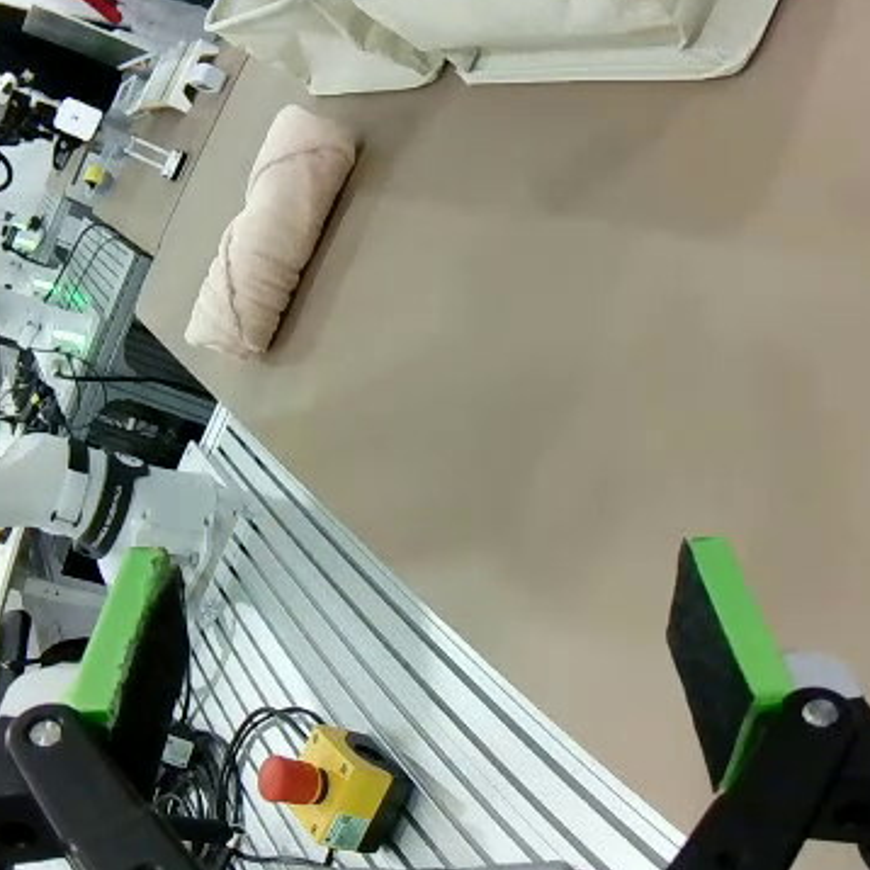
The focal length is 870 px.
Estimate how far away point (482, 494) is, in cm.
45.6
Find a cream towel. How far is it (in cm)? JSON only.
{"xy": [304, 161], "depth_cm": 68.8}
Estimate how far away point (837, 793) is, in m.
0.085
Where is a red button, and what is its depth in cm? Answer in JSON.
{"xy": [290, 781], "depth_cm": 59.8}
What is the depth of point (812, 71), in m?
0.368
